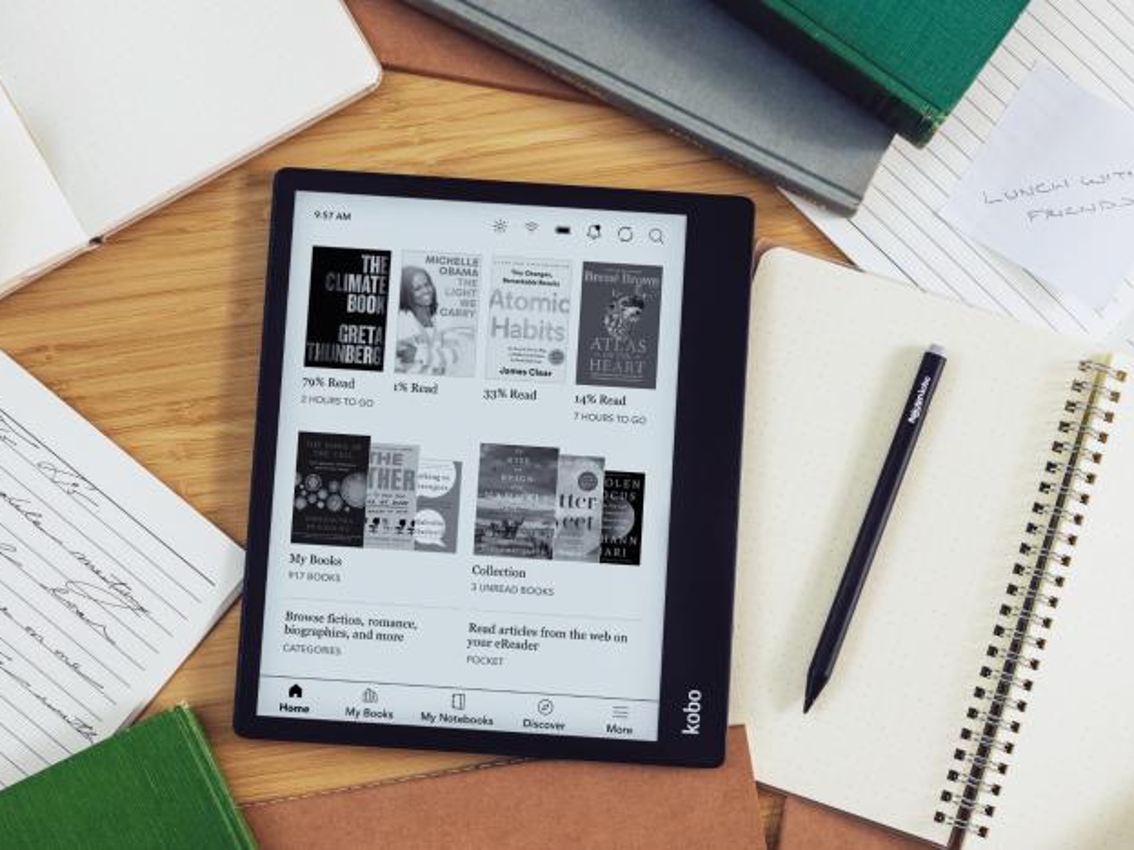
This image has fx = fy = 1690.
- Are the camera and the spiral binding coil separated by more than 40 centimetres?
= yep
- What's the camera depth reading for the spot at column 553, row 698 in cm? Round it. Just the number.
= 66
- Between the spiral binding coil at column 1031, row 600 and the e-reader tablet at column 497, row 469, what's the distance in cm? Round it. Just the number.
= 22
